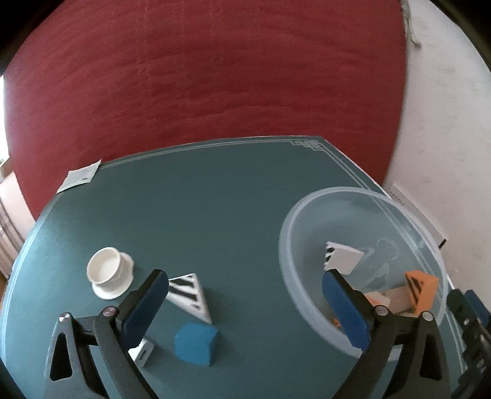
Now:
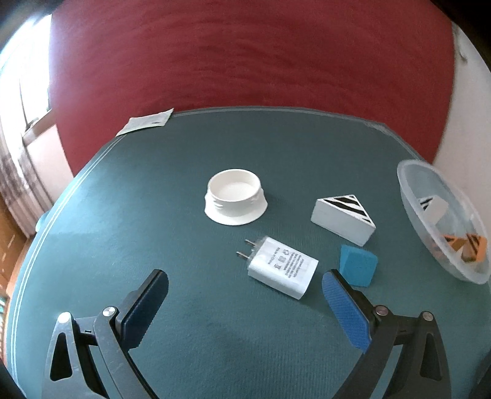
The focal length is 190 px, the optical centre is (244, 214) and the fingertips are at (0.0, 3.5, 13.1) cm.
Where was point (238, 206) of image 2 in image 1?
[107, 284]
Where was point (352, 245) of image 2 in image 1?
[200, 323]
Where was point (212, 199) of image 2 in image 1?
[90, 280]
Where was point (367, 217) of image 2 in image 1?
[197, 302]
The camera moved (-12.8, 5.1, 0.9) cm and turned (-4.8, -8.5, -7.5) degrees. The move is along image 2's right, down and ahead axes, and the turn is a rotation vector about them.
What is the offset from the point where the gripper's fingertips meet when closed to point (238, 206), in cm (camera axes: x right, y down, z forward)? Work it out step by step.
In image 1: (107, 284)
Lens distortion: too large to triangulate
Depth ~ 16.7 cm
Right of the camera = (x - centre x) * depth / focal length = (238 - 244) * 16.7 / 190 = -0.5 cm
Down from the camera = (y - centre y) * depth / focal length = (206 - 214) * 16.7 / 190 = -0.7 cm
From the fingertips = (right, down, depth) - fingertips = (-0.5, -0.7, 16.7) - (0.0, 3.5, 13.1) = (-0.5, -4.2, 3.6) cm
Would closing now pinch that exact spot? no
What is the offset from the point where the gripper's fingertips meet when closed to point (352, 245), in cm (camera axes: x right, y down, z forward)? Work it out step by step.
In image 1: (200, 323)
Lens distortion: too large to triangulate
Depth ~ 15.3 cm
Right of the camera ~ 9.9 cm
Down from the camera ~ 2.9 cm
From the fingertips = (right, down, depth) - fingertips = (9.9, 2.9, 15.3) - (0.0, 3.5, 13.1) = (9.9, -0.6, 2.2) cm
Would closing now pinch that exact spot? no
